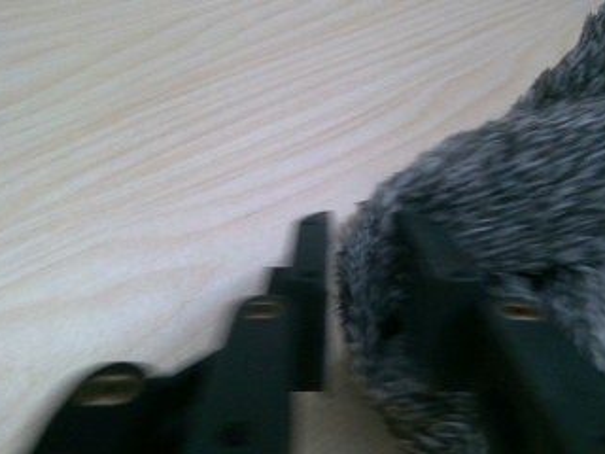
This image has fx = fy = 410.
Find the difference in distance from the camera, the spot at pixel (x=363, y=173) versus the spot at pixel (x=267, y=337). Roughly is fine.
0.11 m
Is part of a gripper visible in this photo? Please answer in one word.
Yes
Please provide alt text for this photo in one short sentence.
A dark gripper is positioned at a fuzzy grey fabric item on a light wood-grain surface.
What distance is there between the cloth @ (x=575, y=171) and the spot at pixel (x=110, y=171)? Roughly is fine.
0.15 m
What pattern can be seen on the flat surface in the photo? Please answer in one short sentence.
The surface has a pale wood-grain pattern of fine, flowing lines.
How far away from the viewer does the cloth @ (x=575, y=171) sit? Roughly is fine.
0.09 m
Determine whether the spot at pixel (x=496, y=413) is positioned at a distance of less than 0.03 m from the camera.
no
